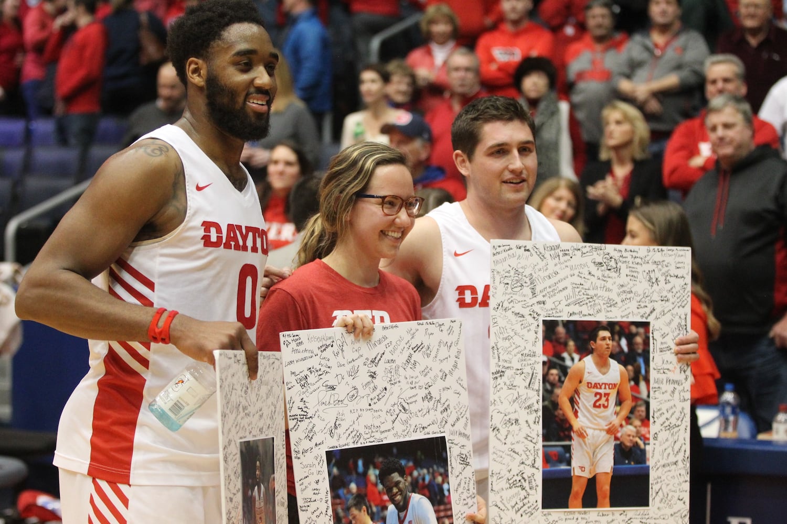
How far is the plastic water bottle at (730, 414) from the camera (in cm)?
475.0
